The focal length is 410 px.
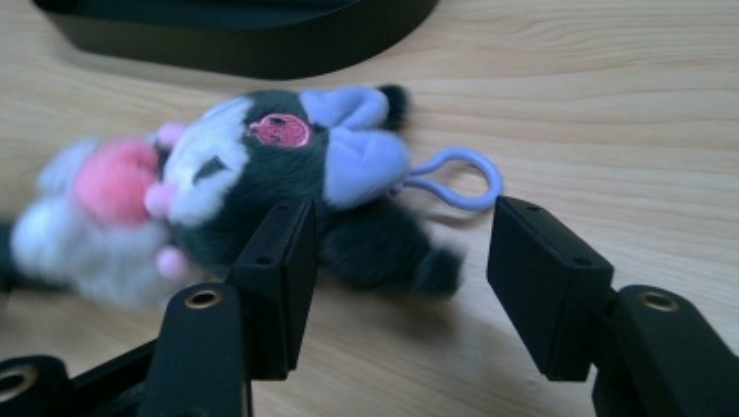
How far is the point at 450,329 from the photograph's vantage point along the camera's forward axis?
0.407ft

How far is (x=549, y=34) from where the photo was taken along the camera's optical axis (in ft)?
0.620

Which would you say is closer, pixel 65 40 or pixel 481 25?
pixel 481 25

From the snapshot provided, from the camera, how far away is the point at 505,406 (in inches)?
4.32

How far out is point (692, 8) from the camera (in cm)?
17.9

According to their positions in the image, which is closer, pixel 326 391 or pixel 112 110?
pixel 326 391

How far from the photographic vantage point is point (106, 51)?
26.2 cm

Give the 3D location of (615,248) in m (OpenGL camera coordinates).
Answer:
(0.077, -0.012, -0.128)

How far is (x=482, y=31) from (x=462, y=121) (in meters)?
0.062

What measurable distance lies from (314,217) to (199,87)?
0.539ft

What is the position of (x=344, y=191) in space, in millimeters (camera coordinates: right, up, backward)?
(-6, 4, -102)

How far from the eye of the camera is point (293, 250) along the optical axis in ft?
0.250

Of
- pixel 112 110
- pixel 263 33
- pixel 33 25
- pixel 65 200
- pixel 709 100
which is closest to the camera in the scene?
pixel 65 200

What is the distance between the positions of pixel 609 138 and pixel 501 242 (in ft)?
0.288

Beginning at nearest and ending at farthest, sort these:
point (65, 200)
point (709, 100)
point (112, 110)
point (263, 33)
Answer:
point (65, 200) < point (709, 100) < point (263, 33) < point (112, 110)

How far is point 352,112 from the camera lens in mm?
124

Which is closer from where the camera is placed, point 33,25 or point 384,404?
point 384,404

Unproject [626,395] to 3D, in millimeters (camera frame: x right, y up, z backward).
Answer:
(38, -28, -61)

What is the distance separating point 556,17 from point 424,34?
63mm

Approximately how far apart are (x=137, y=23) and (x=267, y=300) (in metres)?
0.220

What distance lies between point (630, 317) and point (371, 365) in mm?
79

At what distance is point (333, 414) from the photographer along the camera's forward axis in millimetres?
118

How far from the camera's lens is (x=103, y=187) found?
0.371 ft
